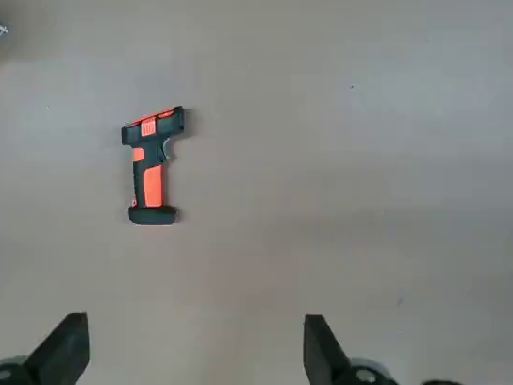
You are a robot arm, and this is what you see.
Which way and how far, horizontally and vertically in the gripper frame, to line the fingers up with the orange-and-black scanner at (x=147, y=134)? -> 10.6 cm to the left; 10.1 cm up
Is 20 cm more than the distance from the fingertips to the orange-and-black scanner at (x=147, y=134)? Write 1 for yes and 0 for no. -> 0
